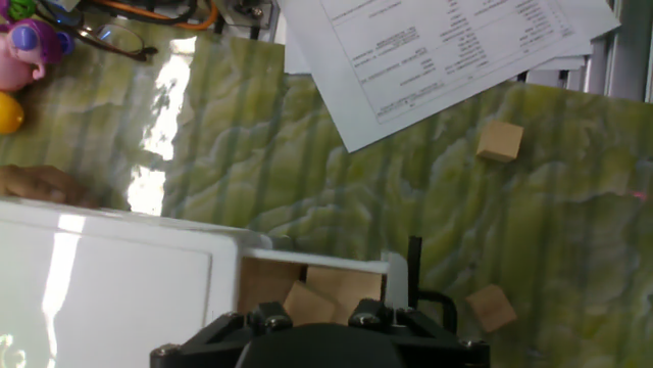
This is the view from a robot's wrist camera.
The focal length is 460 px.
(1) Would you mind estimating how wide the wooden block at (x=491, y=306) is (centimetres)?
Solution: 3.0
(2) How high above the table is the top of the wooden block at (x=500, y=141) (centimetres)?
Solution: 3.0
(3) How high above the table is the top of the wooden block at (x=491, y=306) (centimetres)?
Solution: 3.2
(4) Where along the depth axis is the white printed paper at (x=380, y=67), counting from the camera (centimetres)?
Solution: 47.0
